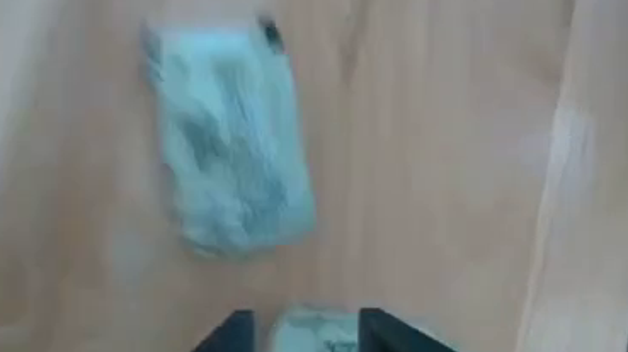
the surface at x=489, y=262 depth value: 16 cm
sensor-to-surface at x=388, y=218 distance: 15 cm
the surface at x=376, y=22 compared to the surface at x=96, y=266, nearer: the surface at x=96, y=266
